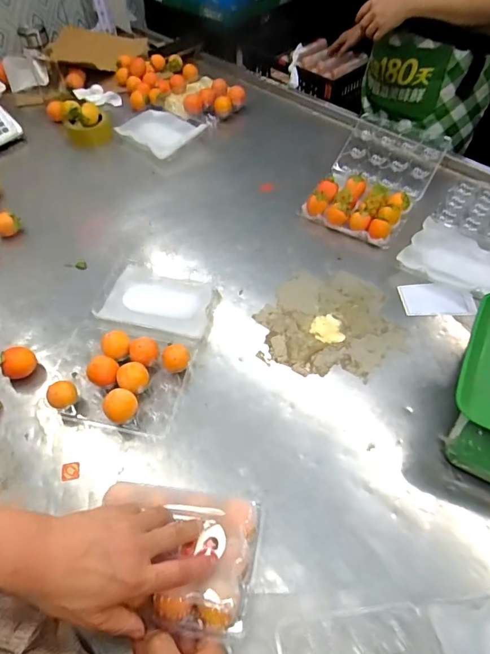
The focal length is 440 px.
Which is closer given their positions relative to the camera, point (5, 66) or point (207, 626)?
point (207, 626)

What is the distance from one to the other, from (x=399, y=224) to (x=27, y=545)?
748mm

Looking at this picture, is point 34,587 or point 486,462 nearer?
point 34,587

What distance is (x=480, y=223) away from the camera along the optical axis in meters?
0.810

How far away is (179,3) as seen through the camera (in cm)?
139.6

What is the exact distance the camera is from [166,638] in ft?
1.270

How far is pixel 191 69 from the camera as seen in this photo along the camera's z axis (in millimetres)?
1154

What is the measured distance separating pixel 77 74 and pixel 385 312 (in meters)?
1.013

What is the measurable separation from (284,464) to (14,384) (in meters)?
0.408

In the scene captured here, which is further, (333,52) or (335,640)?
(333,52)

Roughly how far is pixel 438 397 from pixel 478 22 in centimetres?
79.9

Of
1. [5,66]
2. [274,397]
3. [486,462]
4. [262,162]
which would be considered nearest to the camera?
[486,462]

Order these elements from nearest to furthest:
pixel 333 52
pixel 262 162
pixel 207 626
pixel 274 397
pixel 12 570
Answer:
1. pixel 12 570
2. pixel 207 626
3. pixel 274 397
4. pixel 262 162
5. pixel 333 52

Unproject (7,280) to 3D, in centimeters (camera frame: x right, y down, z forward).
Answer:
(-41.9, -8.2, 76.9)

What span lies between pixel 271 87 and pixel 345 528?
1054mm

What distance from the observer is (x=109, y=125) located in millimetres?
1003

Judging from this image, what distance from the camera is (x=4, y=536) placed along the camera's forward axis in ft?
1.101

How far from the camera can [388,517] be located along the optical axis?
53.0 cm

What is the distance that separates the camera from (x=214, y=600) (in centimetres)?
40.5

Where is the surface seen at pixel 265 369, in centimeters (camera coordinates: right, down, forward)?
(3.0, 6.4, 65.7)

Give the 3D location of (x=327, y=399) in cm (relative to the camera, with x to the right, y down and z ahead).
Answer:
(11.7, 10.2, 62.3)

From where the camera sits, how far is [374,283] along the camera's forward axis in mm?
755

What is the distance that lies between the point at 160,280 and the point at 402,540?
51.6 cm
